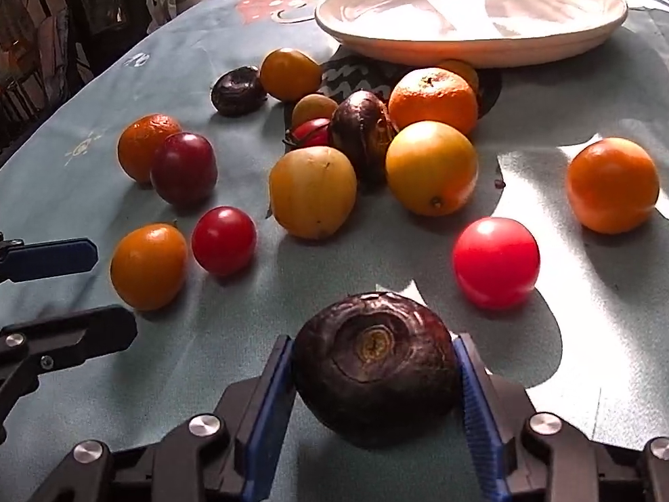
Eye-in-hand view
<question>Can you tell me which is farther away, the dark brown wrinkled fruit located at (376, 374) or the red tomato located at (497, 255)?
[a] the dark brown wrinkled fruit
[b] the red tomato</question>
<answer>b</answer>
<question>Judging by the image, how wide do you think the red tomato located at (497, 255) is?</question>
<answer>0.029 m</answer>
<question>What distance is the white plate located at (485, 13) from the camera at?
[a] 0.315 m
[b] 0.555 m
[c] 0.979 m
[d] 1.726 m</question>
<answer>a</answer>
